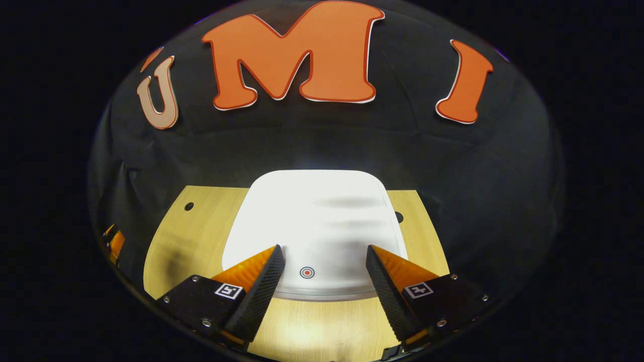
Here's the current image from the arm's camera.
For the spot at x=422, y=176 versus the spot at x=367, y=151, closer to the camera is the spot at x=367, y=151.
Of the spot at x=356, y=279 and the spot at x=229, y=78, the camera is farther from the spot at x=229, y=78.
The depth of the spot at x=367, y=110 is 286 mm.
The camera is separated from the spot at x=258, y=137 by 347 mm.
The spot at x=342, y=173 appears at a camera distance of 253 mm.
